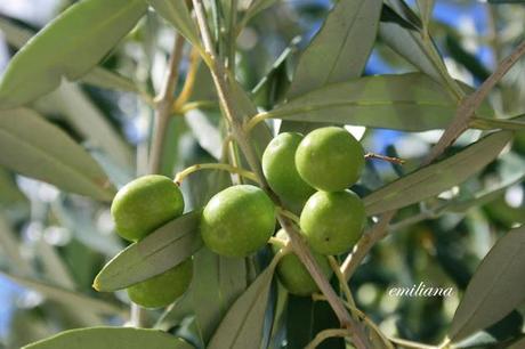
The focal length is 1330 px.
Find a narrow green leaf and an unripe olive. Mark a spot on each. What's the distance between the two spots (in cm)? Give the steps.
Narrow green leaf: pixel (378, 103), depth ~ 36.5 cm
Unripe olive: pixel (285, 171), depth ~ 33.8 cm
Offset across the image ~ 3.2 cm
Depth offset = 36.5 - 33.8 = 2.7 cm
Straight-line distance = sqrt(offset across the image**2 + depth offset**2) = sqrt(3.2**2 + 2.7**2) = 4.2 cm
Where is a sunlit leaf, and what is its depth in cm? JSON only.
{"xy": [437, 176], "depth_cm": 35.3}
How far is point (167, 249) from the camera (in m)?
0.330
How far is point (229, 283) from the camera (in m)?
0.349
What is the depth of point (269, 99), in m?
0.430
